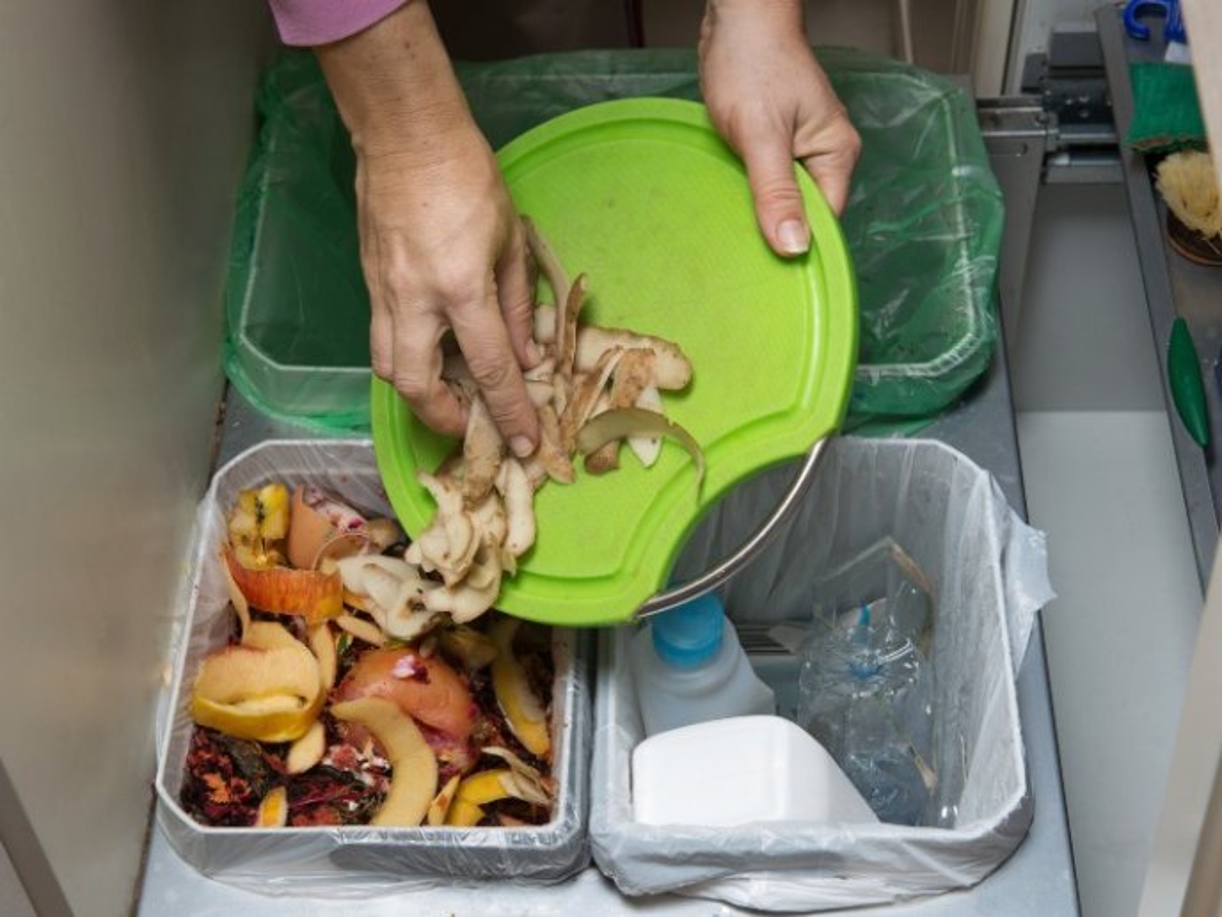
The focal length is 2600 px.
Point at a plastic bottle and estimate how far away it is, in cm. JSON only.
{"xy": [871, 713], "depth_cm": 170.3}
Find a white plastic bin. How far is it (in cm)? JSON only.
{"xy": [963, 688], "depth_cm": 161.2}
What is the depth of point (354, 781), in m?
1.562
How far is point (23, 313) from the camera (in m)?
1.389
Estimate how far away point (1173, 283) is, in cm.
177.6
